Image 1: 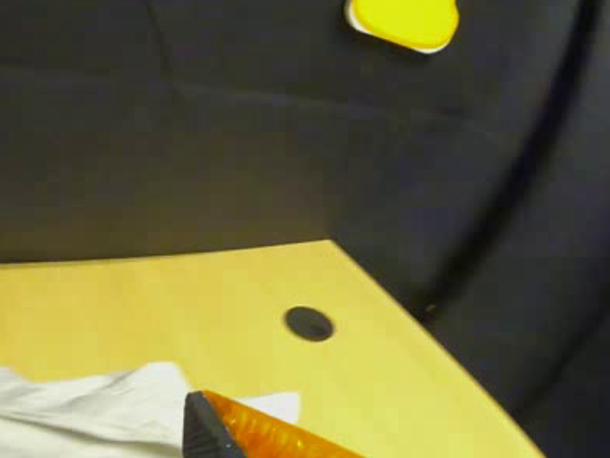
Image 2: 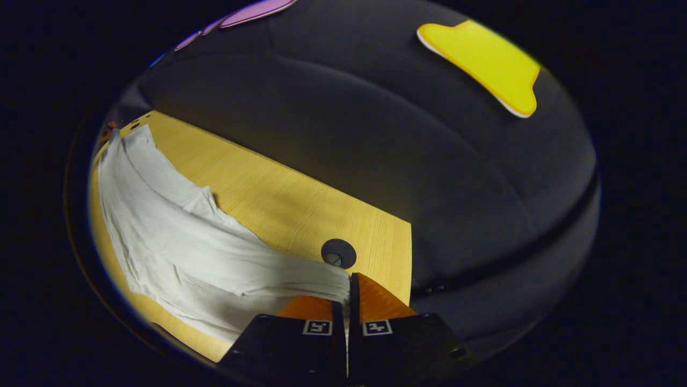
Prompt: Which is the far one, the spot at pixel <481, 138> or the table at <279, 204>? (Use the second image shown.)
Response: table at <279, 204>

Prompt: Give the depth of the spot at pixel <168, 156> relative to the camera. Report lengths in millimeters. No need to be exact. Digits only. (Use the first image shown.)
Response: 358

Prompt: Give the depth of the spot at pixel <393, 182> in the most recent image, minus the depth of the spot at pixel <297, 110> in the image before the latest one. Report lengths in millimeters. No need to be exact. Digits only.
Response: -111

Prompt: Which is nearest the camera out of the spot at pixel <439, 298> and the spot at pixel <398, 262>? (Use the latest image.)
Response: spot at pixel <398, 262>

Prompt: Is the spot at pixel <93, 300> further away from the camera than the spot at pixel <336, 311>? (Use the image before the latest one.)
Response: No.

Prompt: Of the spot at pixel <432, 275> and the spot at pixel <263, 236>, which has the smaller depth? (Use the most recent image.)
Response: spot at pixel <263, 236>

